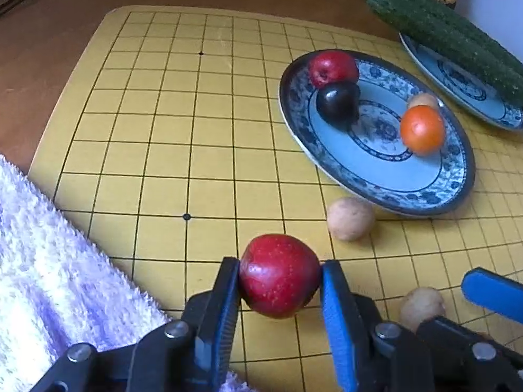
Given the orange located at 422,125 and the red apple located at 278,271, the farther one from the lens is the orange.
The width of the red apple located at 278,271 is 2.8 centimetres.
